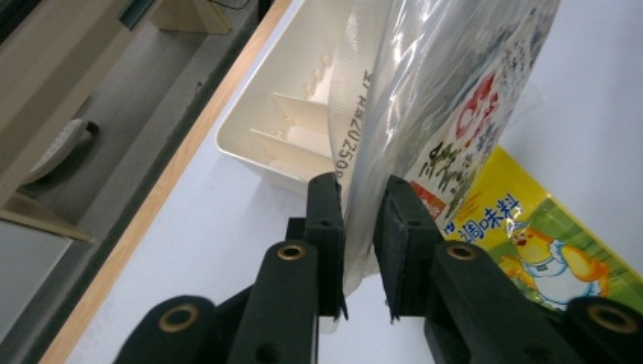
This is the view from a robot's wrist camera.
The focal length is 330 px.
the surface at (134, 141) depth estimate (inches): 60
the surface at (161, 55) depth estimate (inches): 70
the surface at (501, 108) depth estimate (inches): 6
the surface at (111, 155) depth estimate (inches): 61
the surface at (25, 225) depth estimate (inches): 45
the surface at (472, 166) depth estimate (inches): 6
